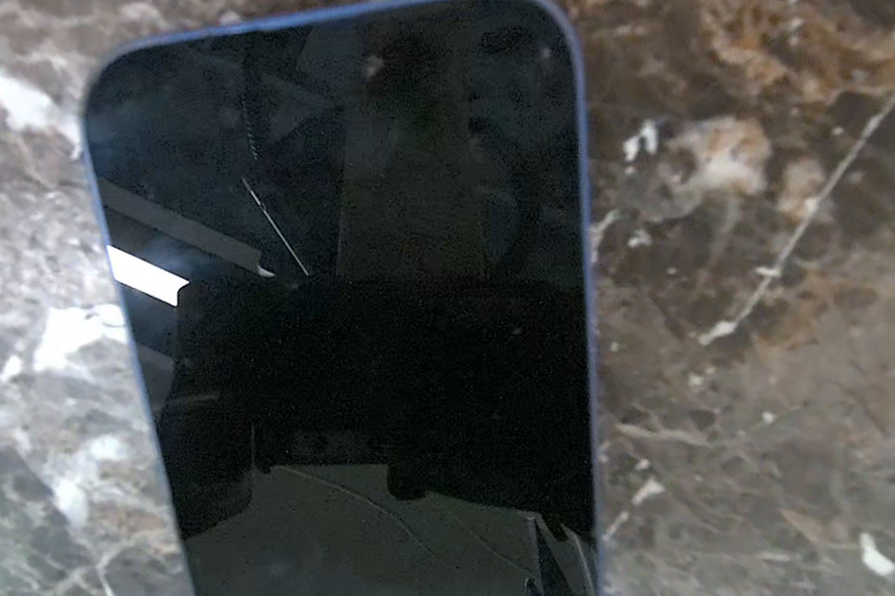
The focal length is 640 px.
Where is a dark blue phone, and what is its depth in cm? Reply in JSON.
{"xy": [342, 178], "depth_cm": 9.6}
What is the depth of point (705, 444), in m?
0.111
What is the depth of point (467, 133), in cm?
9.4
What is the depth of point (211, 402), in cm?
10.5
